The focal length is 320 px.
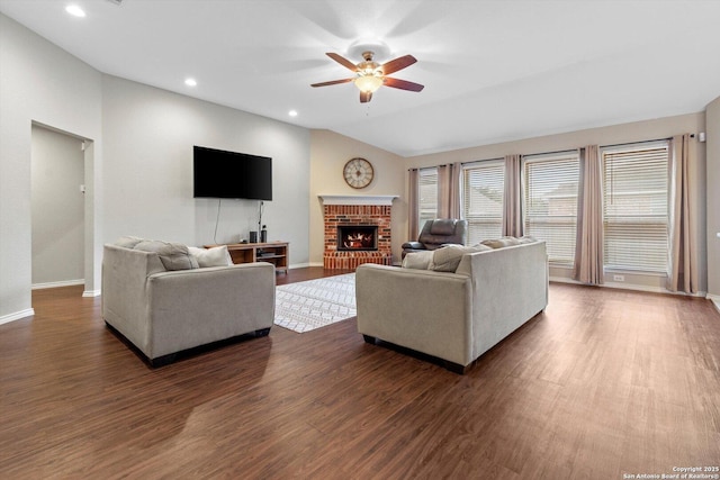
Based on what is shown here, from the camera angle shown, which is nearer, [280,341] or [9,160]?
[280,341]

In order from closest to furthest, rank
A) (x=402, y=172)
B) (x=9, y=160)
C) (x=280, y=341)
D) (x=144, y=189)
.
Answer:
1. (x=280, y=341)
2. (x=9, y=160)
3. (x=144, y=189)
4. (x=402, y=172)

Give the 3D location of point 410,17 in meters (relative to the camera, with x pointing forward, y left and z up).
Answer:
(3.00, -0.47, 2.08)

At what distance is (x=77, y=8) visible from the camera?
9.83 ft

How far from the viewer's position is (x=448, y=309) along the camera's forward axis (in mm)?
2133

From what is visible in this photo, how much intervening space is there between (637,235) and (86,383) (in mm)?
6663

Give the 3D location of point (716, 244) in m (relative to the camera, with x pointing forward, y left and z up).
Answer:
(4.12, -4.57, -0.06)

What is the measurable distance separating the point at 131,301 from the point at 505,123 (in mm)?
5691

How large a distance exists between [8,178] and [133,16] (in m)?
2.03

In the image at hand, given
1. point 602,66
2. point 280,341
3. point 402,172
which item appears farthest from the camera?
point 402,172

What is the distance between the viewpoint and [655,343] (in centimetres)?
265

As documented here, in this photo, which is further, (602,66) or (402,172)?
(402,172)

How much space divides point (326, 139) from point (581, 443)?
6.64 meters

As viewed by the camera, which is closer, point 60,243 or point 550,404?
point 550,404

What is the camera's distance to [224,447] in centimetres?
140

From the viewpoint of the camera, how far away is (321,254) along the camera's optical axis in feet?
23.4

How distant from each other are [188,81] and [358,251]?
4.20m

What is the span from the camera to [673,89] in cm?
404

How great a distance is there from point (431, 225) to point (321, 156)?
9.24 ft

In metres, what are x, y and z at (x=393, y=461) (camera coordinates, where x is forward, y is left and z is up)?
(1.32, -0.14, -0.91)

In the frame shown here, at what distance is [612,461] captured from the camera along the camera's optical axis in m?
1.32

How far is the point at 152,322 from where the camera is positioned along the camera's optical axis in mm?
2158

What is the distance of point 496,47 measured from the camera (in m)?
3.46
